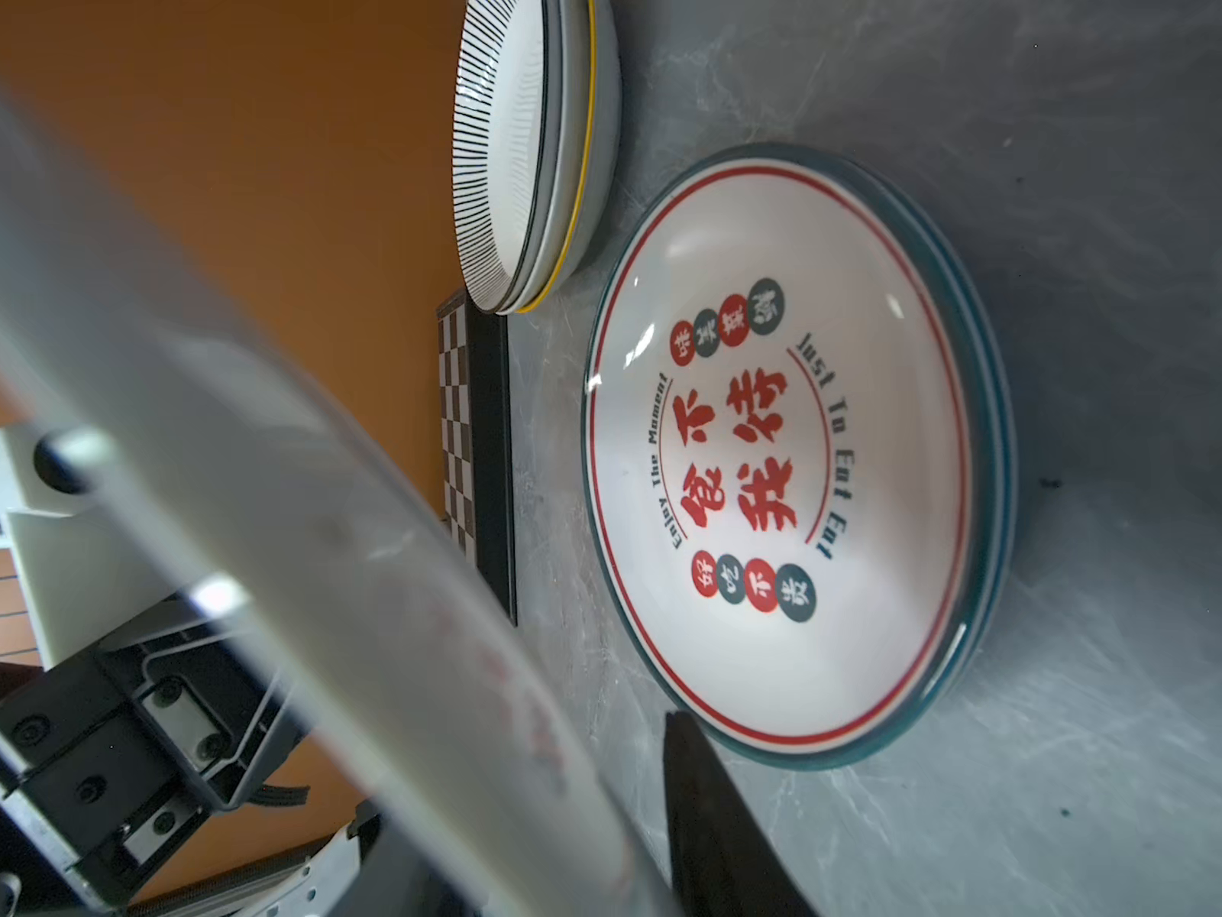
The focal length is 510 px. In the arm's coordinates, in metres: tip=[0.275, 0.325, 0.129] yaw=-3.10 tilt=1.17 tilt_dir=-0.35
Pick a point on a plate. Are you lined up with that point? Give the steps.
Plate: pixel (799, 447)
Where the gripper would land if lowered vertically: (891, 648)
Gap right in the image ≈ -0.044 m
Gap up in the image ≈ 0.043 m
Image right, in the arm's axes = (cos(yaw), sin(yaw)) = (cos(-3.10), sin(-3.10)) = (-0.999, -0.042)
Image up, in the arm's axes = (-sin(yaw), cos(yaw)) = (0.042, -0.999)
Move = gap right · image right + gap up · image up = -0.044 · (-0.999, -0.042) + 0.043 · (0.042, -0.999) = (0.046, -0.041) m
Goal = tip + move = (0.275, 0.325) + (0.046, -0.041) = (0.321, 0.284) m
Distance to move = √(0.046² + (-0.041)²) = 0.062 m
Lined up (within 0.02 m)? 0.062 ≥ 0.02, so no
